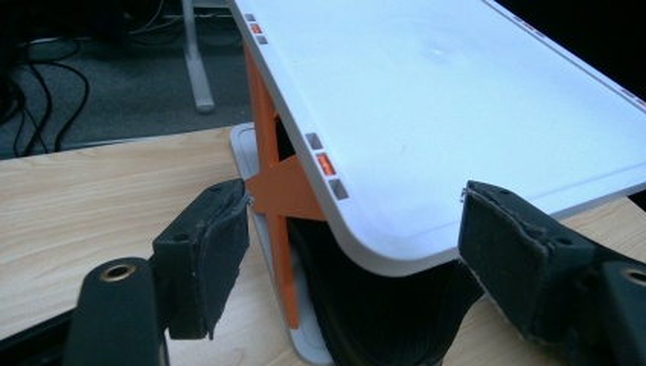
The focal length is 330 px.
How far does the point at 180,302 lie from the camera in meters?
0.071

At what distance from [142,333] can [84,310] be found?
0.013 m

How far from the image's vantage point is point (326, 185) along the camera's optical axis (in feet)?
0.411

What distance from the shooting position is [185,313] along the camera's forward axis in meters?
0.071

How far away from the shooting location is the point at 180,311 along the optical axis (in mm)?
71

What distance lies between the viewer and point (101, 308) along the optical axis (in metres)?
0.057

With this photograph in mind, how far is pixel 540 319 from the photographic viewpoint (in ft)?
0.223

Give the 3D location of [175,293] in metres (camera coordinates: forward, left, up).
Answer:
(0.070, 0.031, -0.024)

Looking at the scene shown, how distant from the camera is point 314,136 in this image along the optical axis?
14.0 cm

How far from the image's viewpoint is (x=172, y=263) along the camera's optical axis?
0.069m

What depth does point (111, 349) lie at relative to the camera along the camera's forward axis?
4.9 cm

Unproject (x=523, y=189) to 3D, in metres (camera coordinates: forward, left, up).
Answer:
(0.151, -0.092, -0.003)

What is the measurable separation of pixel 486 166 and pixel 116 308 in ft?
0.518

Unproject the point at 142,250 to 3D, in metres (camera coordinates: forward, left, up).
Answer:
(0.292, 0.160, -0.060)
